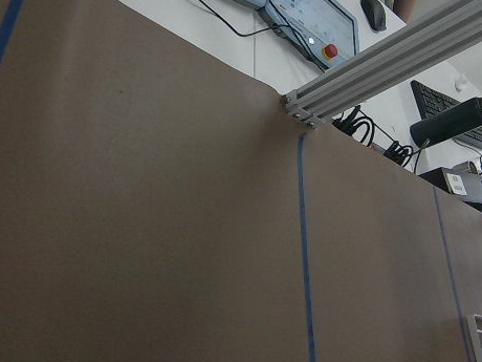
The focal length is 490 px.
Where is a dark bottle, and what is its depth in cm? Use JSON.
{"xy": [473, 113], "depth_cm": 115.2}
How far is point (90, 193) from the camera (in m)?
0.44
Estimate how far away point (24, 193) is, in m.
0.40
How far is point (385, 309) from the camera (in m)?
0.69
